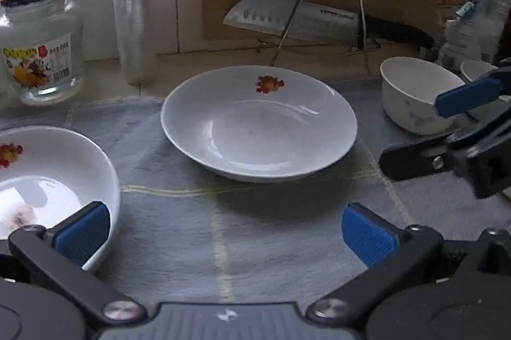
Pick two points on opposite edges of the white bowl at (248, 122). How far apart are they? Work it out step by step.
Real span ≈ 17.7 cm
Edge pixels: (161, 124), (356, 124)
Apparent span = 356 − 161 = 195 px
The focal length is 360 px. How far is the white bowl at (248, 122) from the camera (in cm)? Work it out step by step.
Depth = focal length × real span ÷ apparent span = 360 × 17.7 ÷ 195 = 32.7 cm
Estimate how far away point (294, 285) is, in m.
0.216
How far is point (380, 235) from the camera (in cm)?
10.5
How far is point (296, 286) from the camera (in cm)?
21.5
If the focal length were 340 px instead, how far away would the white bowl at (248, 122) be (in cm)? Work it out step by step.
Depth = focal length × real span ÷ apparent span = 340 × 17.7 ÷ 195 = 30.9 cm
